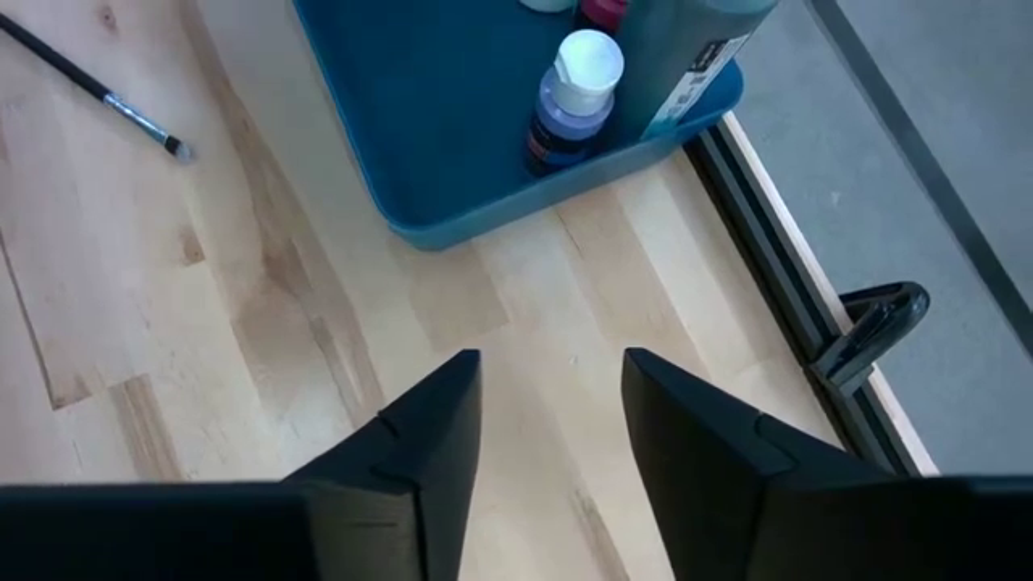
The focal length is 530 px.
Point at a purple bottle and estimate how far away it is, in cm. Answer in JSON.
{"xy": [578, 81], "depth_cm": 20.5}
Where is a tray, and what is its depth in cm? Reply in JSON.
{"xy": [436, 65], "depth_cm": 31.0}
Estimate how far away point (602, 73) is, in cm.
20.6
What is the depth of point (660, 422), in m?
0.084
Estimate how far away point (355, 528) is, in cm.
4.4
